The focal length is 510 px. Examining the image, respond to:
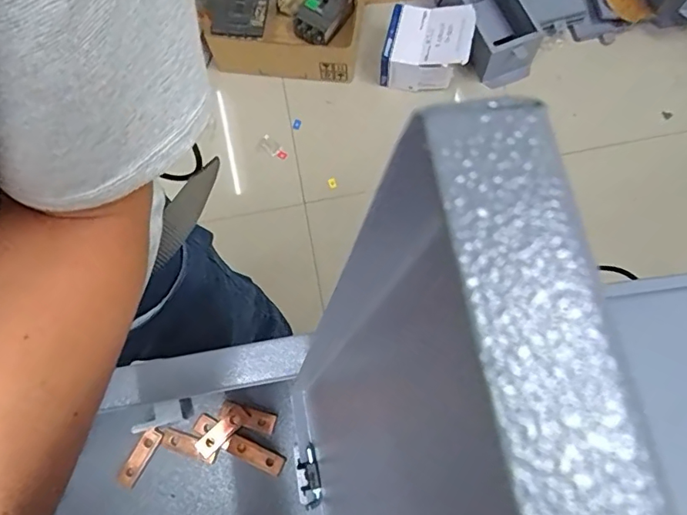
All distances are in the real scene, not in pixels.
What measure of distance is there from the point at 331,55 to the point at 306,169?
0.296 metres

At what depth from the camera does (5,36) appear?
0.158m

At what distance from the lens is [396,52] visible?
1.318 meters

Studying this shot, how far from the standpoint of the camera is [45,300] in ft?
0.849

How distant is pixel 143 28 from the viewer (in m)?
0.203

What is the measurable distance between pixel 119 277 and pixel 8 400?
78mm

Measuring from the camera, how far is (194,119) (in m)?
0.262

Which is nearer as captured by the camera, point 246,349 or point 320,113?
point 246,349

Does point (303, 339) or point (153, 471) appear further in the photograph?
point (153, 471)

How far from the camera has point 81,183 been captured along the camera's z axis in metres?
0.231

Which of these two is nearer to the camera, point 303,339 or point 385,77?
point 303,339

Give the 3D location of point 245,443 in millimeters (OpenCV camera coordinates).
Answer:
(-102, 193, 529)

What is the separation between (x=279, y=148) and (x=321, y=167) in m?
0.128

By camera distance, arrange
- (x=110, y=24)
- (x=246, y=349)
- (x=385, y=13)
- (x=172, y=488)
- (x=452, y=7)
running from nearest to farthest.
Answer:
(x=110, y=24) < (x=246, y=349) < (x=172, y=488) < (x=452, y=7) < (x=385, y=13)

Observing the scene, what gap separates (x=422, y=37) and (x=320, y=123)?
0.343 meters

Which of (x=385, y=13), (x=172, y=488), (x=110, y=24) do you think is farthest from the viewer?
(x=385, y=13)

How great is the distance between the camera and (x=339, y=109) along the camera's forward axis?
1.389m

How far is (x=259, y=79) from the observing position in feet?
4.646

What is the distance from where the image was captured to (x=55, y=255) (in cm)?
26.5

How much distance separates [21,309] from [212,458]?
335 mm

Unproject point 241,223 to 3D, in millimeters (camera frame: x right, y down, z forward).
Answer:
(-266, -89, 1331)

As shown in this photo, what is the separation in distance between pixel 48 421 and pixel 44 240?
9.1 cm

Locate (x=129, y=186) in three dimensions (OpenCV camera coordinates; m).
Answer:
(-0.107, -0.035, 0.255)
